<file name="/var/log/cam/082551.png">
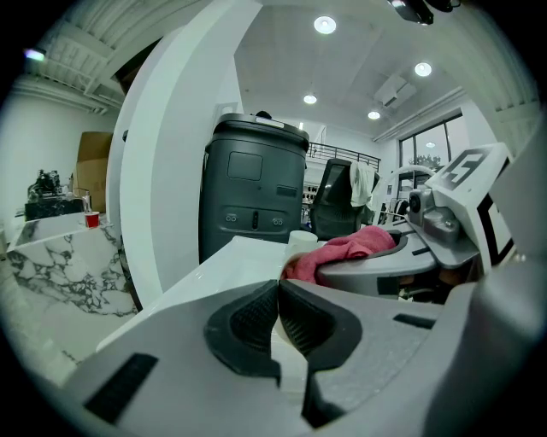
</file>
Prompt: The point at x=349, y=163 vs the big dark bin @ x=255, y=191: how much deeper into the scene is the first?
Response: 16.1 centimetres.

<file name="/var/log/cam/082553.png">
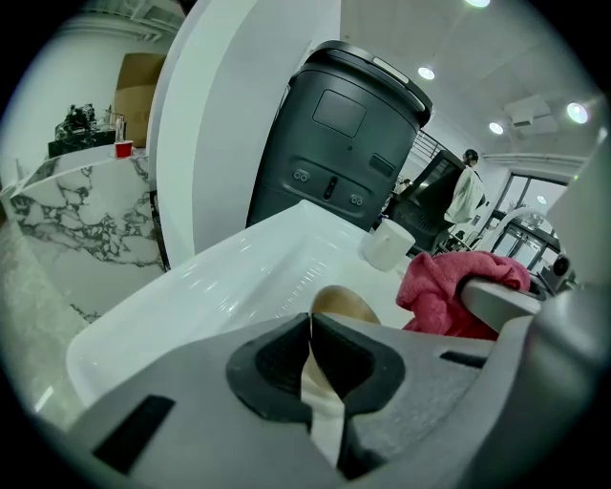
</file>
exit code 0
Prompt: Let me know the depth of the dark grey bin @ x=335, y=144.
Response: 43.2 centimetres.

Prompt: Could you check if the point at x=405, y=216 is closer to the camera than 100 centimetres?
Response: Yep.

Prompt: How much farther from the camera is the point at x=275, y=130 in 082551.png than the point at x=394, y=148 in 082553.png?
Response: 10.5 centimetres.

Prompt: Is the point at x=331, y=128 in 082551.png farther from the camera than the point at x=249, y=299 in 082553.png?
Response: Yep.

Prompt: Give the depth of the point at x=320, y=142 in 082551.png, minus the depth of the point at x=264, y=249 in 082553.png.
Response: 543.0 centimetres.

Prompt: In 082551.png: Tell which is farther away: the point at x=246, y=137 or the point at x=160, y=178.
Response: The point at x=246, y=137.

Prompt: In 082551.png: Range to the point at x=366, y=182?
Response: 73.0 centimetres.

